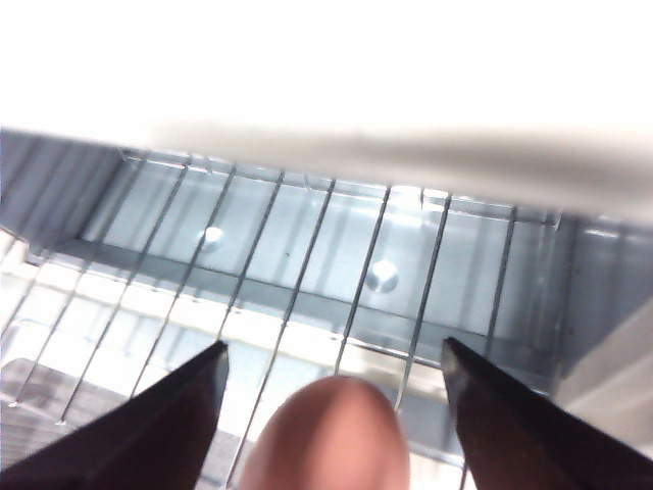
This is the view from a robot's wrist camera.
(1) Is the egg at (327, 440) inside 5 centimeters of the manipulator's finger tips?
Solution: Yes.
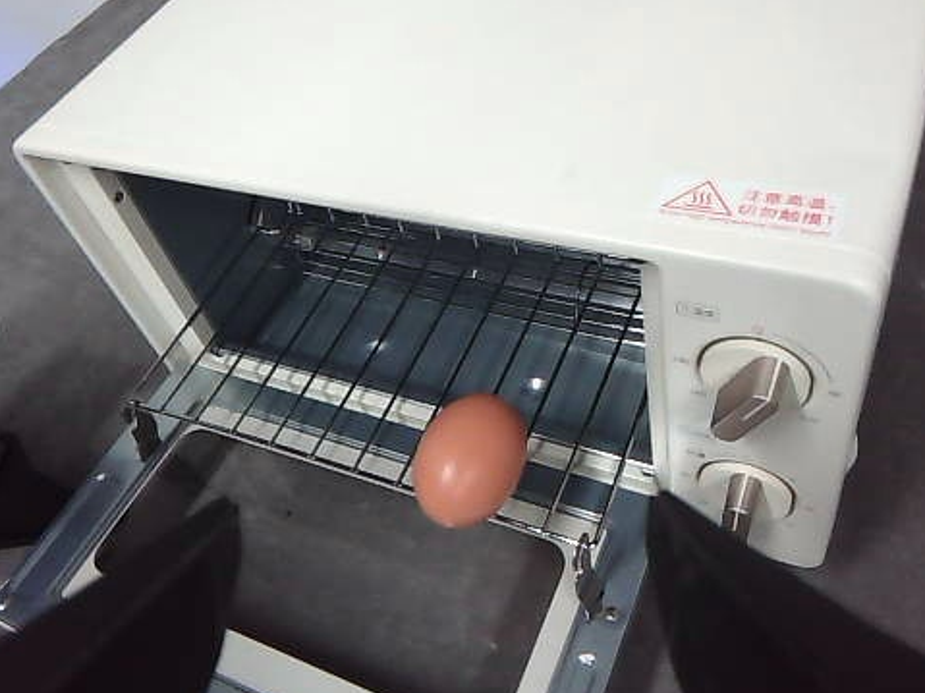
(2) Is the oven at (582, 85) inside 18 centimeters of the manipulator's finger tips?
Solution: No.
